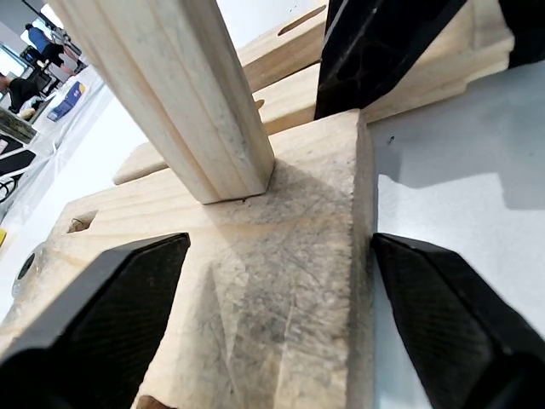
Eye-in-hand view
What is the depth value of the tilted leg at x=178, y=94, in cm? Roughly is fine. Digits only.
9
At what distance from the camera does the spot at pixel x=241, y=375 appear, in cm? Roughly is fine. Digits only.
8
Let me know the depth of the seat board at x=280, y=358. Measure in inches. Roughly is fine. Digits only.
3
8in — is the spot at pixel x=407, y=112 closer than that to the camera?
Yes.
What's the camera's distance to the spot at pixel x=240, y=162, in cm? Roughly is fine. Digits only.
10
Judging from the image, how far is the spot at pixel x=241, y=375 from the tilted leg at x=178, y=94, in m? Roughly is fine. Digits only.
0.09
